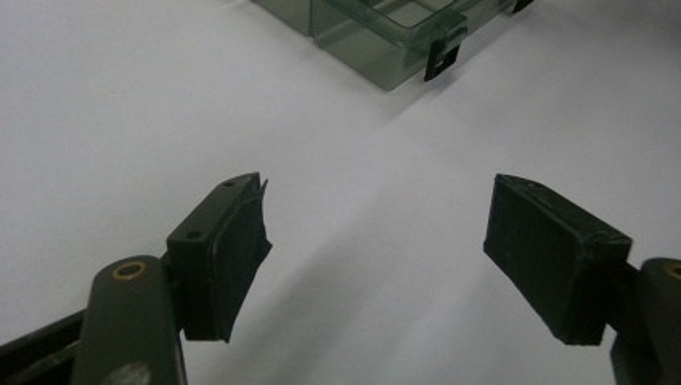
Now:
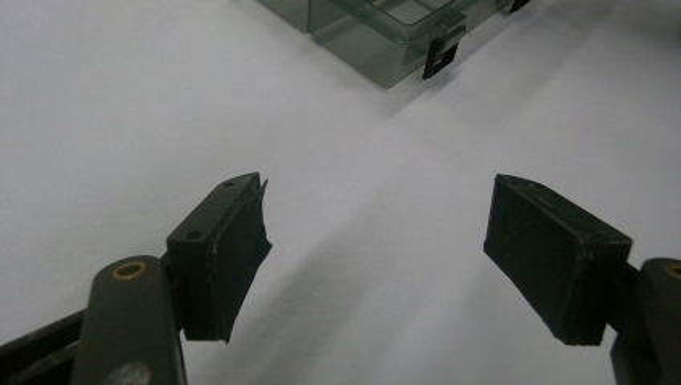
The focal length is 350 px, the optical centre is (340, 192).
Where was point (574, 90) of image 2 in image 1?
[578, 90]
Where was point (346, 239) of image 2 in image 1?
[346, 241]
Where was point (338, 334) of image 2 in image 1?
[338, 336]
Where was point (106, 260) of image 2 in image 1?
[109, 261]
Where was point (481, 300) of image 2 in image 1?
[482, 302]
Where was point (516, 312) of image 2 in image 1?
[518, 314]
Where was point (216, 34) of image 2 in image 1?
[219, 39]
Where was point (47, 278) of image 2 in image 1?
[53, 280]
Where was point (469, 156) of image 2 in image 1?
[471, 157]
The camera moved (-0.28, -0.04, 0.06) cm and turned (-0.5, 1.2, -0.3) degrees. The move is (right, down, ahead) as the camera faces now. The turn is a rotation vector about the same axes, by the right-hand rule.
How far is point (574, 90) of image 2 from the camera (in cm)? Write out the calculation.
Match in image 1: (578, 90)
Lens distortion: small
With the camera's turn undone = (578, 90) rotated by (0.5, -1.2, 0.3) degrees = (569, 89)
Shift in x = 569 - 574 = -5 px, too small to triangulate
Estimated depth ~ 22.9 cm
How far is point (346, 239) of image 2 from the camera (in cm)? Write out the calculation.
Match in image 1: (346, 241)
Lens distortion: small
With the camera's turn undone = (346, 241) rotated by (0.5, -1.2, 0.3) degrees = (338, 238)
Shift in x = 338 - 346 = -8 px, too small to triangulate
Estimated depth ~ 15.0 cm
